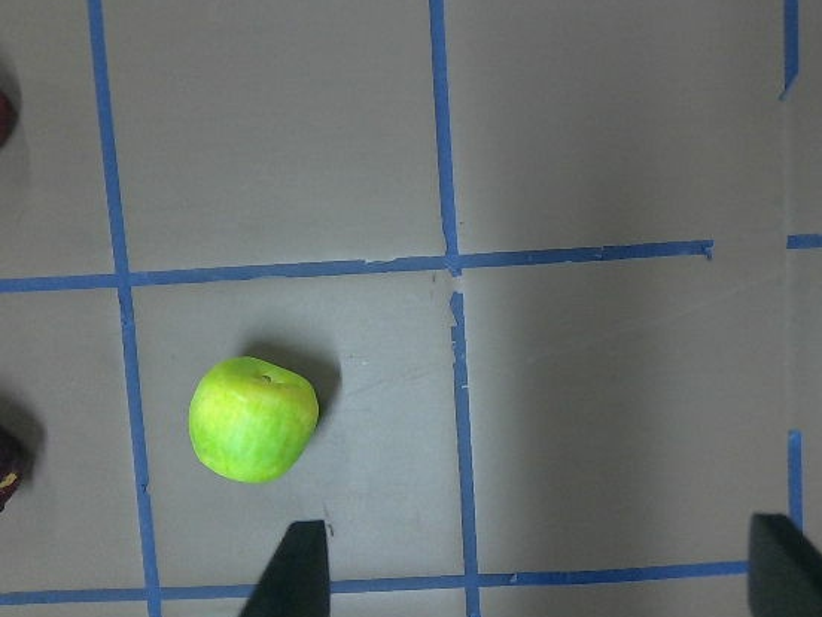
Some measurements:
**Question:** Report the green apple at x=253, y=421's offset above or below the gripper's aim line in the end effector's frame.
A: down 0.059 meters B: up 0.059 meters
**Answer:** A

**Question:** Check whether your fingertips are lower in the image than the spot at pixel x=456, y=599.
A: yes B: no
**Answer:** B

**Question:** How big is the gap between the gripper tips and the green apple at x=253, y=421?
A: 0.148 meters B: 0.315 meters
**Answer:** B

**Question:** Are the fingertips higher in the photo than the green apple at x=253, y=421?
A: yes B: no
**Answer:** B

